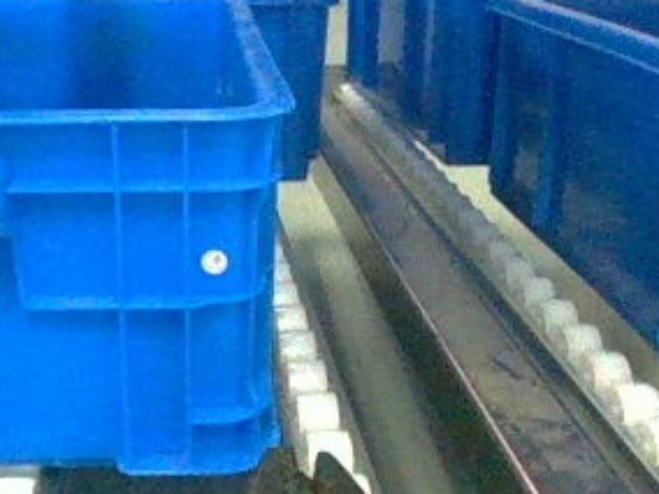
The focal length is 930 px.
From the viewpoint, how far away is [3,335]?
363 millimetres

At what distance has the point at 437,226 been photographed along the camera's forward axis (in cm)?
83.5

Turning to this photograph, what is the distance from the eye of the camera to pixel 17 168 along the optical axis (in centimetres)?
33.4

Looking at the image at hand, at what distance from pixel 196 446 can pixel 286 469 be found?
0.316 m

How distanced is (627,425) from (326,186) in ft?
1.320

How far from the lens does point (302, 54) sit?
2.587 ft

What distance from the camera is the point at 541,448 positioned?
1.475ft

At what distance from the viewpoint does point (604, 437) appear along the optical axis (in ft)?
1.555

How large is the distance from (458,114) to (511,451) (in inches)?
18.67

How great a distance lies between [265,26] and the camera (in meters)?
0.773

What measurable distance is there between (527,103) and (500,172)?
0.078 metres

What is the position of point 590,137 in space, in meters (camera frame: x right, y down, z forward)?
(0.164, -0.069, 0.622)

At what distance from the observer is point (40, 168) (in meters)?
0.335

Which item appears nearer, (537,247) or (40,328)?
(40,328)

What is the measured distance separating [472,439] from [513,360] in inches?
2.43

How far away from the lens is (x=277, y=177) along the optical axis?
362 millimetres

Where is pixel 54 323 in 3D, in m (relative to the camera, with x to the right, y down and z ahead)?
(-0.112, 0.031, 0.364)

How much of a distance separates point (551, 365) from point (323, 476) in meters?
0.469

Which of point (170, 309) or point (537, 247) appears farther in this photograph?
point (537, 247)

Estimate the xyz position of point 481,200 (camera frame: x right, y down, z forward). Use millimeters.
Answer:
(138, -42, 890)
